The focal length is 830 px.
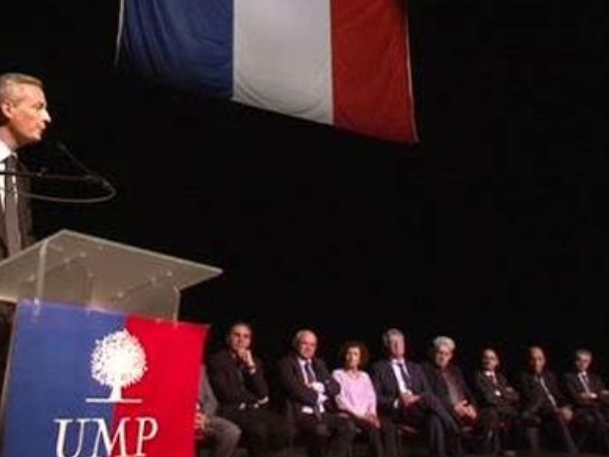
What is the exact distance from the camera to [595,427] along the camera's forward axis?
24.3ft

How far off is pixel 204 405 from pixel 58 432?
3.41 meters

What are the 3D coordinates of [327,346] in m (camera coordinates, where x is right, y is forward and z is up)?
(0.20, 7.32, -1.03)

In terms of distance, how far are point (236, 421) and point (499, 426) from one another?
98.0 inches

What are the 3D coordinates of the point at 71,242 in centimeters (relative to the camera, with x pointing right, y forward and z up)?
(-50, 176, -3)

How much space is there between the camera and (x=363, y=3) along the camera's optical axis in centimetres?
599

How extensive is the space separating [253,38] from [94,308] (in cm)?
359

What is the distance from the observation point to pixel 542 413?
715 cm

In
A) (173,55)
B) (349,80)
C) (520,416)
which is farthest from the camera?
(520,416)

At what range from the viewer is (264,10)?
5.31m

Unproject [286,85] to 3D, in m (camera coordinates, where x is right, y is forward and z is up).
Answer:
(-0.12, 5.39, 0.93)

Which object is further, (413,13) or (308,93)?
(413,13)

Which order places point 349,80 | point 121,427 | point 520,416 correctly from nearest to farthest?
1. point 121,427
2. point 349,80
3. point 520,416

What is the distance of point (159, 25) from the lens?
15.8 ft

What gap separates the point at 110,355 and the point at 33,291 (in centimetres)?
23

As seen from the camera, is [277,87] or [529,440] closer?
[277,87]

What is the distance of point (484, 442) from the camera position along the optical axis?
6511 millimetres

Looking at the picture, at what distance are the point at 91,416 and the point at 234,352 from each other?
3.70 metres

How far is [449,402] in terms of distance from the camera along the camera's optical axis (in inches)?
249

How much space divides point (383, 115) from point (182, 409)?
4.18 meters

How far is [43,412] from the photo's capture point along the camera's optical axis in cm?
173

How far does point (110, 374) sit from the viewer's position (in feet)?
6.17

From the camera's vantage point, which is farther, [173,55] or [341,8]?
[341,8]
